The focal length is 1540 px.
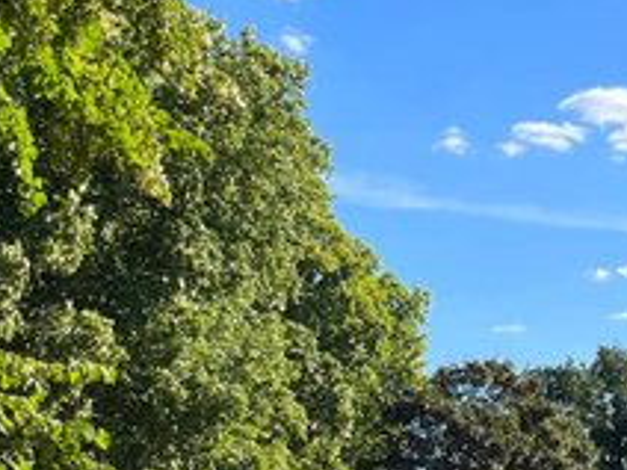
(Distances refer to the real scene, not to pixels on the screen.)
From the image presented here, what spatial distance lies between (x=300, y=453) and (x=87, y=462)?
1604 inches

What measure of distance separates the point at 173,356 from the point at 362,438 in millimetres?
19507

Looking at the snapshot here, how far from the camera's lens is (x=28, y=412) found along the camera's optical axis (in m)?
8.08

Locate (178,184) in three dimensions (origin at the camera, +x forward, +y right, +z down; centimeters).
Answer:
(4006, -341, -126)

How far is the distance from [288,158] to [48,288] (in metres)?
9.03

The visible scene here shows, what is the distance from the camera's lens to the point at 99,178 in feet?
131

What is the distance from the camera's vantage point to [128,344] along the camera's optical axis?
37397 mm

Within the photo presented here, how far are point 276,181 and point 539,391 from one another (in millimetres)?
20060

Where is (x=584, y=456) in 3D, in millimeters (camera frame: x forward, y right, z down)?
(58067, 10345, 8475)

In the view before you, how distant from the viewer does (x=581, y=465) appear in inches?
2224

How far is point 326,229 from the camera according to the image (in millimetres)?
49372

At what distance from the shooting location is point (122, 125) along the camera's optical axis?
9.35m

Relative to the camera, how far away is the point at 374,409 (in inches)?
2215

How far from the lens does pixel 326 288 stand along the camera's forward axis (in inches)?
2191

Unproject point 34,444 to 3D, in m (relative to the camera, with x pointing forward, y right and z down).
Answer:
(8.24, -1.47, 1.11)

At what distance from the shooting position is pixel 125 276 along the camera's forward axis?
40.0 meters

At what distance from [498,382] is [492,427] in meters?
3.95

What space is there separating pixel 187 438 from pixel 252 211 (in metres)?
8.91
